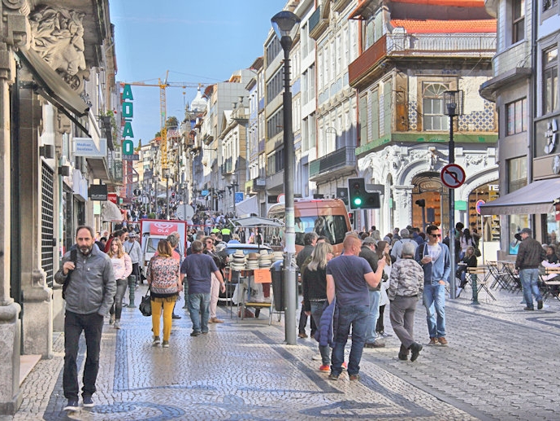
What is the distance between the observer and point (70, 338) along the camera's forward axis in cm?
899

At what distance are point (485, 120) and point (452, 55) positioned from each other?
3.25 m

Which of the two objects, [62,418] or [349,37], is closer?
[62,418]

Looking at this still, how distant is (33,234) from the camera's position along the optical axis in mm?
12721

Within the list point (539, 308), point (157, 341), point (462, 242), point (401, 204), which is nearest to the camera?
point (157, 341)

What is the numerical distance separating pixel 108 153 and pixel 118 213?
4.92 metres

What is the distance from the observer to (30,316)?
12.0 m

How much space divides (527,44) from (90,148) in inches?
562

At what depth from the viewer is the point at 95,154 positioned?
24.9m

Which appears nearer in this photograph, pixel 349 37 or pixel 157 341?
pixel 157 341

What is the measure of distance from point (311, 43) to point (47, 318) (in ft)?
150

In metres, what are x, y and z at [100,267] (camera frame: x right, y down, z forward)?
(-1.73, 0.55, 9.10)

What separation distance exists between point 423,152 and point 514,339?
2574cm

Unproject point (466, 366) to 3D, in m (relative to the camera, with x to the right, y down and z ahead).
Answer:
(2.33, 1.95, 11.80)

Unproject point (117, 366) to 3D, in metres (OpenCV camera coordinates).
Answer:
(-2.02, 1.93, 11.75)

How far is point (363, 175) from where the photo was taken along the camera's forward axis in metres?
44.4

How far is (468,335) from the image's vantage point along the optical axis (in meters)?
15.1

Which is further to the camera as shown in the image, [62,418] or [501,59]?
[501,59]

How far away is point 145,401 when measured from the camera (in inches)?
363

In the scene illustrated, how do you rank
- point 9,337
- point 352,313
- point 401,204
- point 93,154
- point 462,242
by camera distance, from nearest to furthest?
point 9,337 < point 352,313 < point 93,154 < point 462,242 < point 401,204

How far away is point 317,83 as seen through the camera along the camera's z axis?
54.4 m

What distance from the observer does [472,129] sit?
40.0 metres

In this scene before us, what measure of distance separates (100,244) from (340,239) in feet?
32.2
